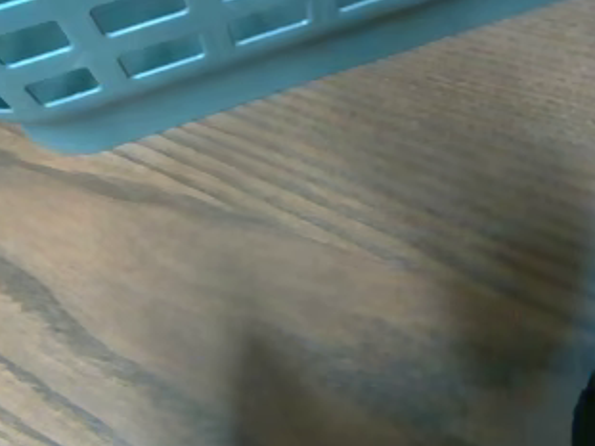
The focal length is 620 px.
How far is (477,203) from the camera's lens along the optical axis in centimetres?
21.4

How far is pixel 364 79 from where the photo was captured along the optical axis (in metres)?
0.242

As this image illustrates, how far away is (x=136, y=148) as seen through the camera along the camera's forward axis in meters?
0.241

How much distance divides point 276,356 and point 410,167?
82 millimetres

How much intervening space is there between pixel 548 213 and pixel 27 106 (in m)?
0.175

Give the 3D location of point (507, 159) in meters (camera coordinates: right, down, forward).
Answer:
(0.074, -0.022, 0.220)

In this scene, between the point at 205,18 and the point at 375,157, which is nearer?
the point at 205,18

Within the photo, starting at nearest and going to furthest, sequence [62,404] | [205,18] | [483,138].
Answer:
[205,18] < [62,404] < [483,138]

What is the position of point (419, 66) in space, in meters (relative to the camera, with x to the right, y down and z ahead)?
(0.048, -0.062, 0.242)

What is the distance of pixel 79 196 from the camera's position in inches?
9.24

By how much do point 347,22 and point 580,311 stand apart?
11.7 centimetres

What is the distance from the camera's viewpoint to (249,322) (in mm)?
206

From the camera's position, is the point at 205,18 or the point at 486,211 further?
the point at 486,211

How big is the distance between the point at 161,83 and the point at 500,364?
13.9 cm

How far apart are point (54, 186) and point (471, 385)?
0.545 ft

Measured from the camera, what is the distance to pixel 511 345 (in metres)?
0.193

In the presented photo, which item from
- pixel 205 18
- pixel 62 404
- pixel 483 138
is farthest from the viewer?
pixel 483 138

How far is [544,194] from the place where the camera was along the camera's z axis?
0.213m

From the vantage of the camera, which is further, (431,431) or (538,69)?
(538,69)

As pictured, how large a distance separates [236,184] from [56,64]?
3.05 inches

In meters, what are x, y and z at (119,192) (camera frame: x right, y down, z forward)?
(-0.068, -0.012, 0.233)

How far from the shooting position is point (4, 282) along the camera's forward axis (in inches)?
8.75

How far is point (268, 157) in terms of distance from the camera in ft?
0.762
